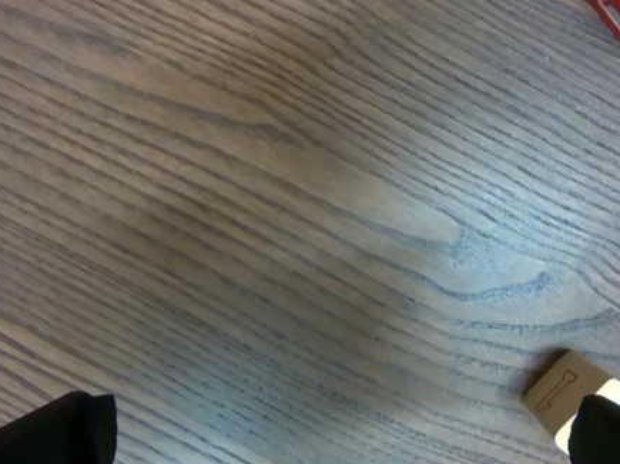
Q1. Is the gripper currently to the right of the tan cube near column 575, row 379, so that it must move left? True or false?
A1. false

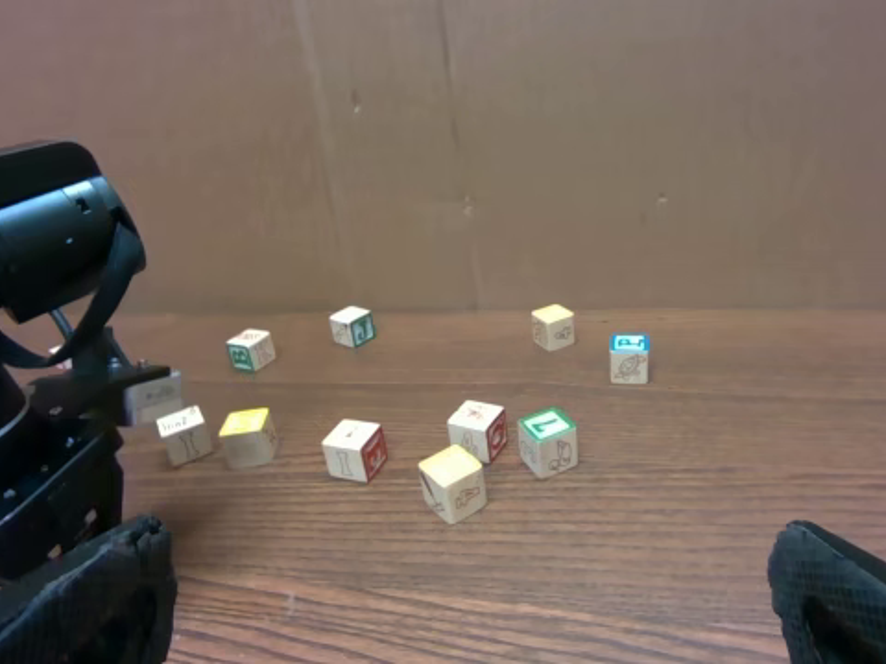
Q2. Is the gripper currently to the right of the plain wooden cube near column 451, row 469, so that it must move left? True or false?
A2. true

